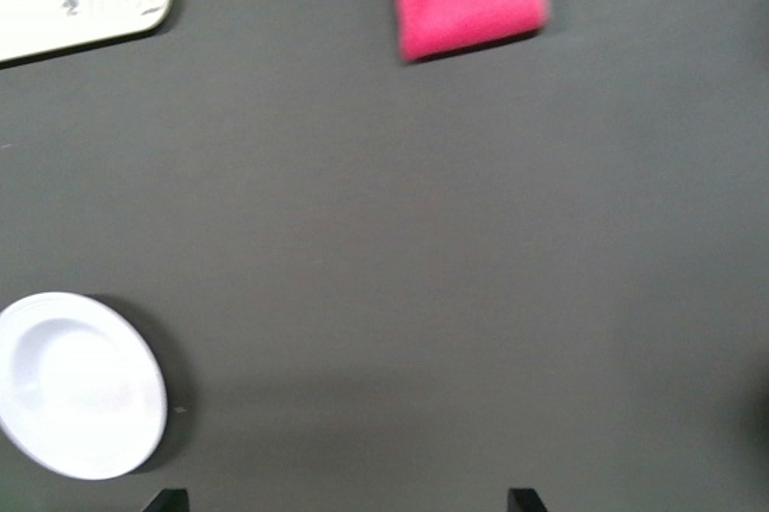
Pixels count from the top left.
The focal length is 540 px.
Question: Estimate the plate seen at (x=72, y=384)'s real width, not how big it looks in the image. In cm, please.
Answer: The plate seen at (x=72, y=384) has a width of 22.4 centimeters.

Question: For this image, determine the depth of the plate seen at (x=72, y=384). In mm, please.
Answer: The plate seen at (x=72, y=384) lies at roughly 618 millimeters from the camera.

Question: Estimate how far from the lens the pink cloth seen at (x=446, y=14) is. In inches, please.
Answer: The range from the camera to the pink cloth seen at (x=446, y=14) is 17.7 inches.

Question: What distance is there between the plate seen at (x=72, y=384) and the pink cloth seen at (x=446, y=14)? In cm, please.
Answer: The actual distance between the plate seen at (x=72, y=384) and the pink cloth seen at (x=446, y=14) is close to 55.0 centimeters.

